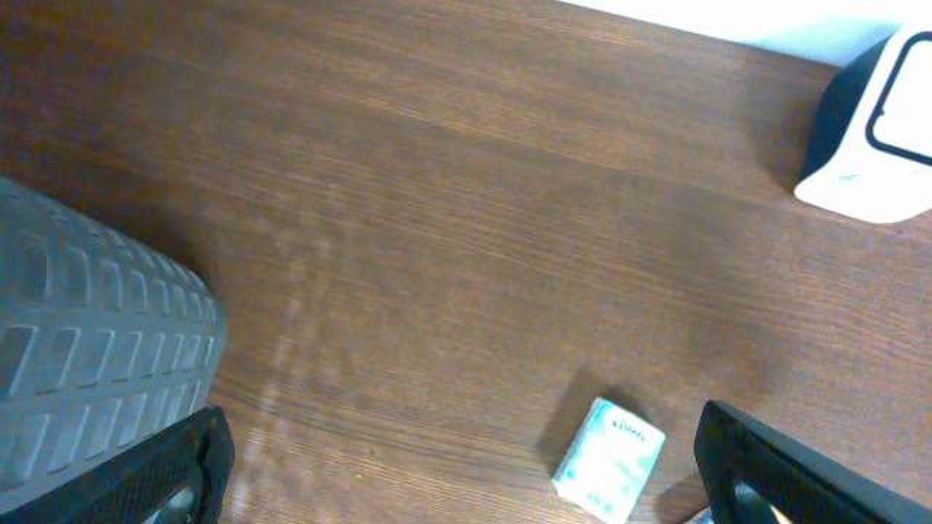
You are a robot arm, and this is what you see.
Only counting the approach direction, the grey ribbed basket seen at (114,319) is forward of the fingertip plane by 12 cm.
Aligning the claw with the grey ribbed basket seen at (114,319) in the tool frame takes 17 cm left and 5 cm down.
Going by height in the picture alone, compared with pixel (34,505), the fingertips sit higher.
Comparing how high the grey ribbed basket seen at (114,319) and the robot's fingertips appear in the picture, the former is higher.
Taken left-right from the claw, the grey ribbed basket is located 17 cm left.
